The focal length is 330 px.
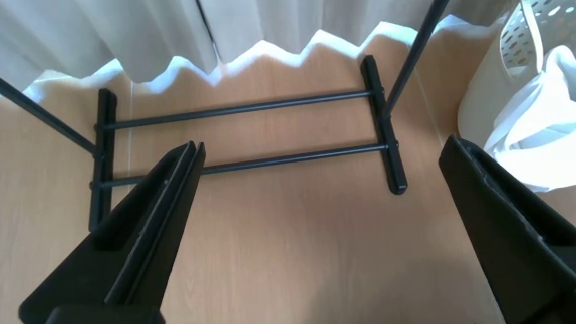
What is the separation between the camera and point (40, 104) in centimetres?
97.9

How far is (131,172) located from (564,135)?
943 mm

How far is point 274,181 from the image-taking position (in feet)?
2.834

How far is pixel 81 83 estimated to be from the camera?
0.986 metres

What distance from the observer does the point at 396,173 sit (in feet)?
2.698

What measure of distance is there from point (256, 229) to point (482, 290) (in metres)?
0.547

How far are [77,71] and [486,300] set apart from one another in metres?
1.190

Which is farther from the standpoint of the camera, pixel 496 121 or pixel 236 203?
pixel 236 203

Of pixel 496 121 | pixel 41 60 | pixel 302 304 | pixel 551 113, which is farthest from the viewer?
pixel 41 60

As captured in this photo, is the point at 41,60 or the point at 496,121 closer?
the point at 496,121

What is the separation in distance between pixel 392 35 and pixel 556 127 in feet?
1.991

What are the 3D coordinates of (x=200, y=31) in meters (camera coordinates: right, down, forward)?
(-0.212, -0.317, 0.806)

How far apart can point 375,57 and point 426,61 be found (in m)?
0.154

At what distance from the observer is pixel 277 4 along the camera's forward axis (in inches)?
31.72

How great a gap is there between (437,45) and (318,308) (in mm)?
837

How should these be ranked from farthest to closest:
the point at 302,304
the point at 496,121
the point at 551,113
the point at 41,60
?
1. the point at 41,60
2. the point at 302,304
3. the point at 496,121
4. the point at 551,113

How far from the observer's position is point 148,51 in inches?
34.51

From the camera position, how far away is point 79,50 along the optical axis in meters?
0.860

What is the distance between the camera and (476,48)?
3.252 feet

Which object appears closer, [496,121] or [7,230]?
[496,121]

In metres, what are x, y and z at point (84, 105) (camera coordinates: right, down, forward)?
(-0.587, -0.163, 0.967)

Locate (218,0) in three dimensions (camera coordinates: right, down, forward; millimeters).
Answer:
(-158, -369, 757)

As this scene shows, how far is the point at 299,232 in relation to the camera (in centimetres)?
81.1
